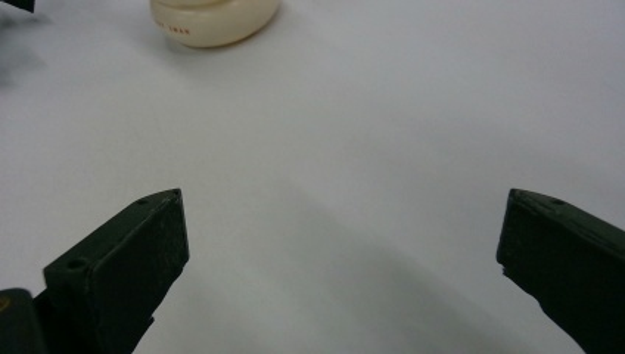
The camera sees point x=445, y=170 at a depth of 0.164 meters.
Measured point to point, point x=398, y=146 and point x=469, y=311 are 0.087 meters apart.
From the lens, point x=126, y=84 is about 0.235 meters away.
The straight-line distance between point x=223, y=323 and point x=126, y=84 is 0.192 meters.
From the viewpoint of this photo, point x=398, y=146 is 0.175 meters away.
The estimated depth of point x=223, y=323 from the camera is 0.134 meters.
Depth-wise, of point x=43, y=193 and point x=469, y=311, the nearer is point x=469, y=311.
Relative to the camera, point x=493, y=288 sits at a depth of 0.130 meters.
